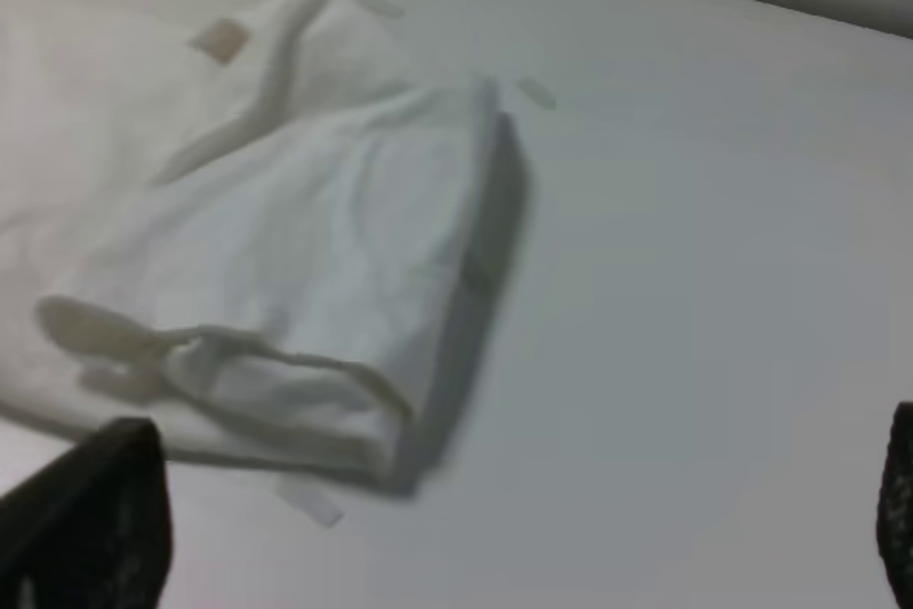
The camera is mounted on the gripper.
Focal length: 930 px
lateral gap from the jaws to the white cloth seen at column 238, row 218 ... Left by 11.1 cm
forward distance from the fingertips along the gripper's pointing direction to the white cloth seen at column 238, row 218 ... 27.4 cm
